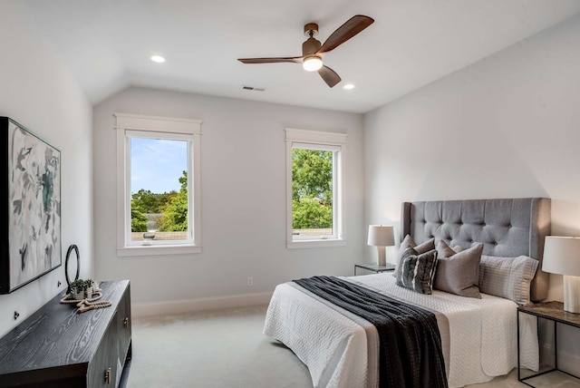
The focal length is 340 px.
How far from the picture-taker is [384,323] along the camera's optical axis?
2.22 m

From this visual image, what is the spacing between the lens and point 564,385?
2.50 m

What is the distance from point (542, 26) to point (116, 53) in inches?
143

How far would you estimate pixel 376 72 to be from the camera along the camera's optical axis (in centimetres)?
371

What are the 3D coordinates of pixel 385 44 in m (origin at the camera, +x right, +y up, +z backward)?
(0.85, 1.33, -3.06)

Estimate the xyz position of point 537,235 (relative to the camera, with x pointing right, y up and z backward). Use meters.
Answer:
(1.98, -0.33, -2.73)

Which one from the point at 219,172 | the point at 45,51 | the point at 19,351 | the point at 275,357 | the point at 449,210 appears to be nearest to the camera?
the point at 19,351

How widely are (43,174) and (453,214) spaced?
3.57 meters

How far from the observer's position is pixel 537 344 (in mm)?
2652

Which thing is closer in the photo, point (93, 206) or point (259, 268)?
point (93, 206)

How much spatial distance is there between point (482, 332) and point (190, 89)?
384 cm

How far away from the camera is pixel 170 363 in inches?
112

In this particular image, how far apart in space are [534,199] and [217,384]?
9.40 ft

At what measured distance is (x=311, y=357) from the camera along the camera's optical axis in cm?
250

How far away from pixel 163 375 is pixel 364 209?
355cm

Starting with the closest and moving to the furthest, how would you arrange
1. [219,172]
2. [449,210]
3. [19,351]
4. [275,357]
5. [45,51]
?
1. [19,351]
2. [45,51]
3. [275,357]
4. [449,210]
5. [219,172]

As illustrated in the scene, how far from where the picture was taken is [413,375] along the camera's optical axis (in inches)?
83.4

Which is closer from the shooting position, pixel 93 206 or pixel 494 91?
pixel 494 91

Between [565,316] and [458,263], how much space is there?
2.53 feet

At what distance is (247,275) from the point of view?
4.52m

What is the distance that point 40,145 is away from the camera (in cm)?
217

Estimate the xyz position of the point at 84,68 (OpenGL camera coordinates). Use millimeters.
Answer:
(-1799, 1100, -3004)

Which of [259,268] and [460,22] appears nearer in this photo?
[460,22]
